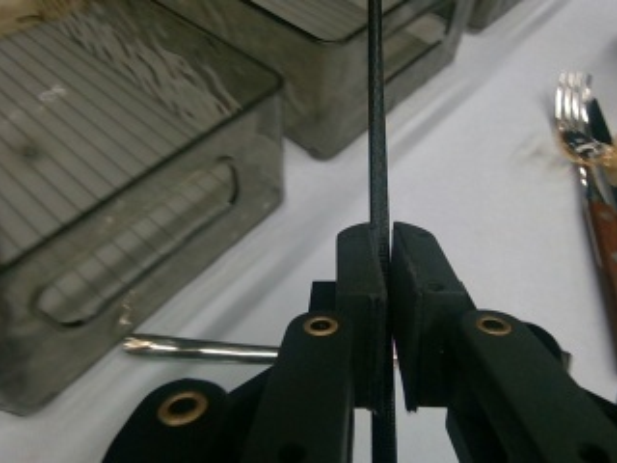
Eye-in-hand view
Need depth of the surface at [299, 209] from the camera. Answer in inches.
approximately 9.0 in
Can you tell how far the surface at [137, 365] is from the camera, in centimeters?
approximately 18.4 cm
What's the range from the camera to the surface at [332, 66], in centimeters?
approximately 19.3 cm
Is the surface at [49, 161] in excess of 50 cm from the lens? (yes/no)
no
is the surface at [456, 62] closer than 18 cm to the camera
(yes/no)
no
